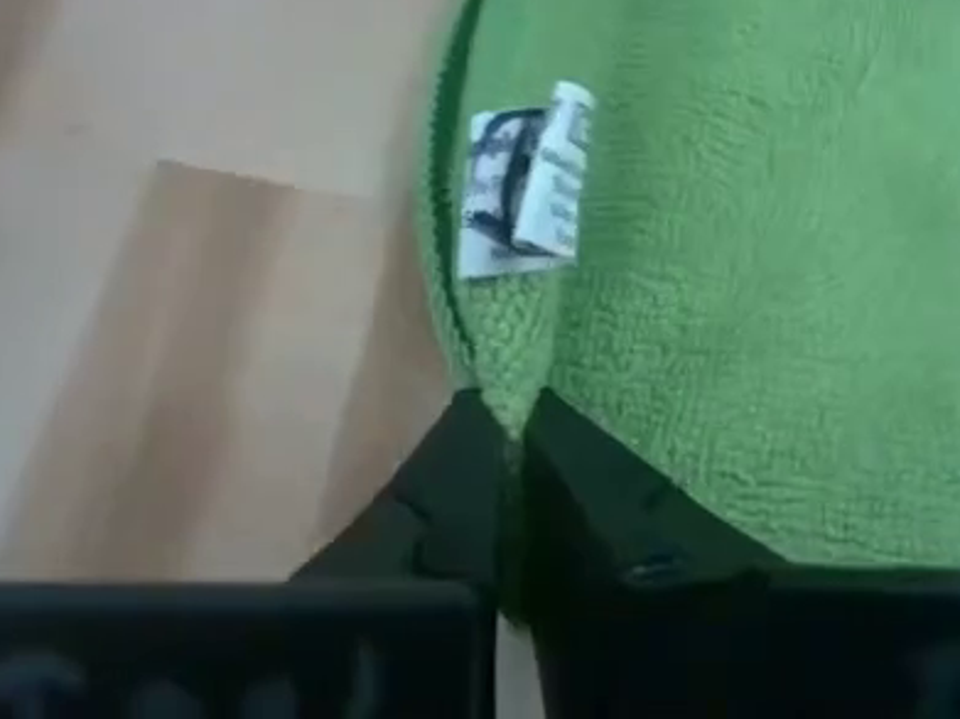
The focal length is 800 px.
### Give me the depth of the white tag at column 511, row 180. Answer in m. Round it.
0.12 m

